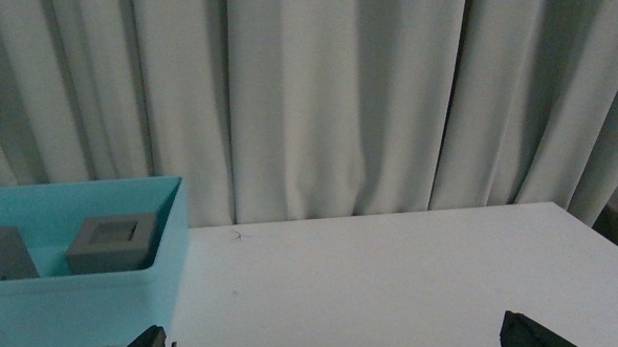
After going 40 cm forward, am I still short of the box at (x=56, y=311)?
No.

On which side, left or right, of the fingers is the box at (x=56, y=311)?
left

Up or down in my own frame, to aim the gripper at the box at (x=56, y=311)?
Down.

